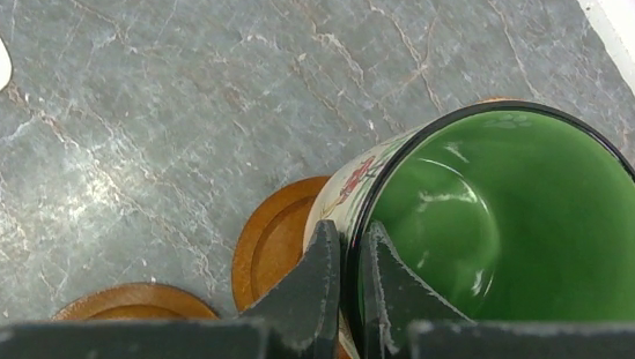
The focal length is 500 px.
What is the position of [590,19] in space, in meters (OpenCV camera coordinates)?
(0.200, -0.118, 0.347)

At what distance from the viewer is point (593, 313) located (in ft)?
0.505

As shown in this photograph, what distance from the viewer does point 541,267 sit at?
17.2 centimetres

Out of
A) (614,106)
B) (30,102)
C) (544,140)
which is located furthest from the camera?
(614,106)

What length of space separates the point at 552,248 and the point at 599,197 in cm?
2.7

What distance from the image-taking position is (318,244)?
0.398 feet

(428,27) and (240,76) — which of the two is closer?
(240,76)

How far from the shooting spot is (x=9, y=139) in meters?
0.277

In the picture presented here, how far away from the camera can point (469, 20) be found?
0.330 m

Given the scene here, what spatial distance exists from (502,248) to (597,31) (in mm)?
249

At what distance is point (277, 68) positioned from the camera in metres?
0.305

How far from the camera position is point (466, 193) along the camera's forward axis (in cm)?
18.8

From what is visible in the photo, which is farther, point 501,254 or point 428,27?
point 428,27

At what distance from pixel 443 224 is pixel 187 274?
0.510 ft

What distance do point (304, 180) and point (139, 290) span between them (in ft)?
0.345

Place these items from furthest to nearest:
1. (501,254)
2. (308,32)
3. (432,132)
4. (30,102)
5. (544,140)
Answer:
(308,32)
(30,102)
(501,254)
(544,140)
(432,132)

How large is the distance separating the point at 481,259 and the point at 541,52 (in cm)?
21.3

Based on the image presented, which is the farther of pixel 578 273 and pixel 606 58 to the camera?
pixel 606 58

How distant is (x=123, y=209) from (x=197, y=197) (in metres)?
0.039

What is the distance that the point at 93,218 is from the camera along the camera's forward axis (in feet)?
0.913

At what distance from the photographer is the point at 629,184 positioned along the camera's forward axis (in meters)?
0.139

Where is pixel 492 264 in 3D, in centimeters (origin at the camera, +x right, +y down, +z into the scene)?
(6.7, 3.3, 18.8)

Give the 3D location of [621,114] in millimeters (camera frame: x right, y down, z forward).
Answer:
(220, -47, 341)
